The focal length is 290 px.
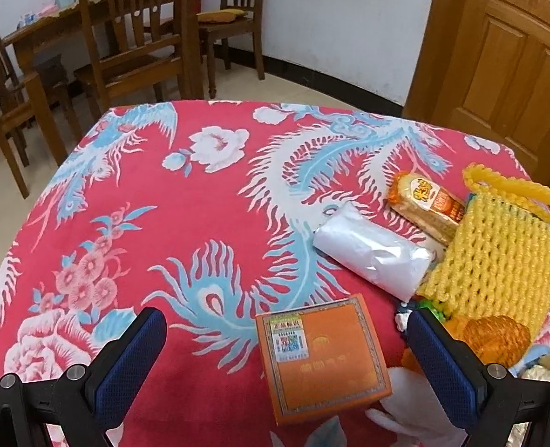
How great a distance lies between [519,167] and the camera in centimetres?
28.5

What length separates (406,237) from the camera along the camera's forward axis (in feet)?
0.66

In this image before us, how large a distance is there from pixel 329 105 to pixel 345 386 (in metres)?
1.59

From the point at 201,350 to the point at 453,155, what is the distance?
0.32 meters

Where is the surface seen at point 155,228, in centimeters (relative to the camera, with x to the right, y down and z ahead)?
(-8.7, 0.3, 19.8)

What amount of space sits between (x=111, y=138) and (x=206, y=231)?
185 mm

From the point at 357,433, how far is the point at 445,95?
162.7 cm

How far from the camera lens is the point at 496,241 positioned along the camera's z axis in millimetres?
127

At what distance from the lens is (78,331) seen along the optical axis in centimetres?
14.2

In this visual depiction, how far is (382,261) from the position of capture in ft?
0.51

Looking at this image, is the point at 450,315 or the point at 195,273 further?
the point at 195,273

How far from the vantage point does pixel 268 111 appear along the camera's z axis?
310 mm

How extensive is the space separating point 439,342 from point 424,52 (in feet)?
4.56

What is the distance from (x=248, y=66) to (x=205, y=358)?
2.08 meters

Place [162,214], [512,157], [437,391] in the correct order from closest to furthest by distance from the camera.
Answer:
[437,391]
[162,214]
[512,157]

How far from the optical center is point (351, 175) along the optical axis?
0.24 meters

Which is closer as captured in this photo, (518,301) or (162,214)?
(518,301)

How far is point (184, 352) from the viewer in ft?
0.47

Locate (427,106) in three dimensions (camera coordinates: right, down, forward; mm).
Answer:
(783, -612, 1256)

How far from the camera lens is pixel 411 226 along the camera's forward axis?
20.6 centimetres

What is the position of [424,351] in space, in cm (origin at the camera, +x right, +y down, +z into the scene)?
(5.5, 4.7, 8.8)

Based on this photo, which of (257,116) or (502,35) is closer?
(257,116)

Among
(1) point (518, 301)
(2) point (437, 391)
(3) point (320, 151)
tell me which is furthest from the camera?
(3) point (320, 151)
